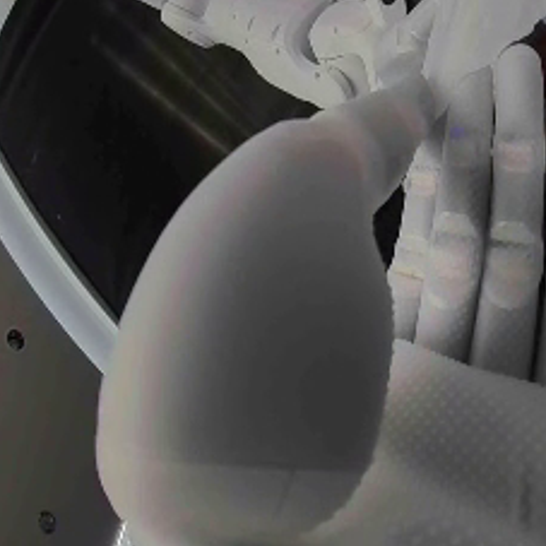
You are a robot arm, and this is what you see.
Does the spot at (70, 306) fall at a range of less than 0.6 m from the camera? Format: JSON
=> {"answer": false}
Does the spot at (109, 162) fall at a range of less than 3 m from the camera? Format: JSON
=> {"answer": true}
Does the spot at (92, 378) fall at a range of less than 0.5 m from the camera? Format: JSON
=> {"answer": false}
Does the spot at (78, 109) fall at a range of less than 0.8 m from the camera? Format: JSON
=> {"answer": false}
Does the spot at (99, 210) fall at a range of less than 0.6 m from the camera? Format: JSON
=> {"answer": false}
